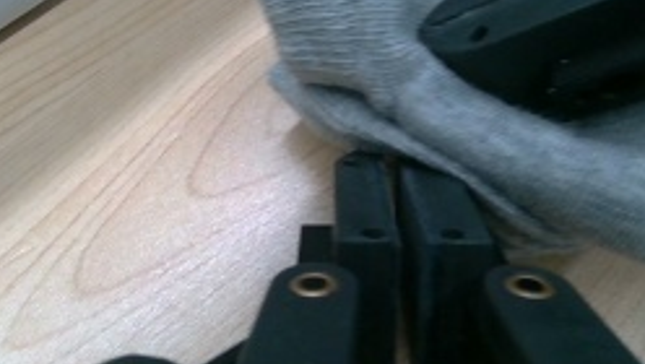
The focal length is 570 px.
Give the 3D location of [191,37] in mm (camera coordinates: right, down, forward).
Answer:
(-33, -36, 142)

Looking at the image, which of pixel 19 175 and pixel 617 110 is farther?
pixel 19 175

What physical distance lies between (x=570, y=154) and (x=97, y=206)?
9.4 cm

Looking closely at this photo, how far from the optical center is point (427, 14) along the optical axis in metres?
0.081

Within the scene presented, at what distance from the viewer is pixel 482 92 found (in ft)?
0.281

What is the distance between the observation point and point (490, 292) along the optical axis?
2.55 inches

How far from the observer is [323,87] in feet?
0.295

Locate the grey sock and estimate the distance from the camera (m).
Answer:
(508, 131), 0.082 m

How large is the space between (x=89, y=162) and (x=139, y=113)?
0.052 feet

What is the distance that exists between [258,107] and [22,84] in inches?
2.37

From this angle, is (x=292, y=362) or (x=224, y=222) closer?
(x=292, y=362)

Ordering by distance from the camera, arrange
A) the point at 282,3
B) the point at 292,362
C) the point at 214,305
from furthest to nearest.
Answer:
1. the point at 214,305
2. the point at 282,3
3. the point at 292,362

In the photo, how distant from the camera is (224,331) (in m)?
0.107

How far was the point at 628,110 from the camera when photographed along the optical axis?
0.080m

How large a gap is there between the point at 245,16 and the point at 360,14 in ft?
0.225

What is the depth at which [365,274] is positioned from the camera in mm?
73

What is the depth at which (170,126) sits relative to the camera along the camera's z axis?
0.426 ft

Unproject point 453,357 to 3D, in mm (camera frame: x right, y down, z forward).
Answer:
(17, 23, 74)
